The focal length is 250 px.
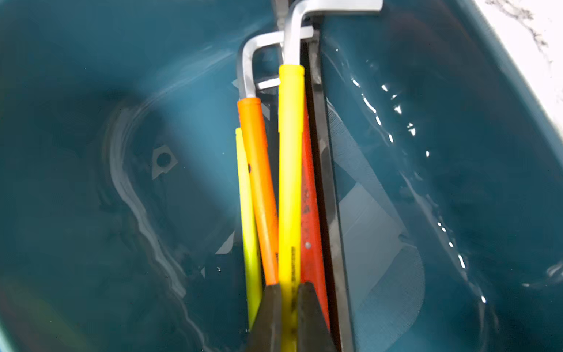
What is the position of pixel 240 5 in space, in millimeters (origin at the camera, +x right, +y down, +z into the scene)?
(-19, -76, 114)

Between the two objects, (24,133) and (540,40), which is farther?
(540,40)

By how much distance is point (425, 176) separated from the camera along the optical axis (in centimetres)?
13.4

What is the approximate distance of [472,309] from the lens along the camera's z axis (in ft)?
0.46

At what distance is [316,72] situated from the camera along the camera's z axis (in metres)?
0.12

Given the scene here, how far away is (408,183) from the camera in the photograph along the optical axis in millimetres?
138

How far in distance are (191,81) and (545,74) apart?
230mm

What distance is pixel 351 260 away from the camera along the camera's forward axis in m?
0.14

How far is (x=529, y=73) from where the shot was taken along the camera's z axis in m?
0.16

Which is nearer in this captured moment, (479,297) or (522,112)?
(522,112)

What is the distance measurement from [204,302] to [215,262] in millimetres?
19

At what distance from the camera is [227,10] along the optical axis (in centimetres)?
11.2

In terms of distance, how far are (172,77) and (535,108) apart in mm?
146

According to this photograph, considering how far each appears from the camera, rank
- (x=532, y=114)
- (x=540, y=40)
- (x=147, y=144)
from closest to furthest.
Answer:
(x=532, y=114) → (x=147, y=144) → (x=540, y=40)

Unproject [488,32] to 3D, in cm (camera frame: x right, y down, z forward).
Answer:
(6.4, -4.1, 7.1)

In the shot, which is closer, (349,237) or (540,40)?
(349,237)

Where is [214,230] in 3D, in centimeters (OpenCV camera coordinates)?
(-3.4, 2.6, 12.8)

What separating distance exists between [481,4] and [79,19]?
0.738 feet

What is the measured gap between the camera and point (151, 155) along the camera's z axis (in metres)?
0.12

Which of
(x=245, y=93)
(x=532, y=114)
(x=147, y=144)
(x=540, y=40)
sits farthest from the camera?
(x=540, y=40)

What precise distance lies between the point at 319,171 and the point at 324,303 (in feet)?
0.19

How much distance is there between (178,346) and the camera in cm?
11.8

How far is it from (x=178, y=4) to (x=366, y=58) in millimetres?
88
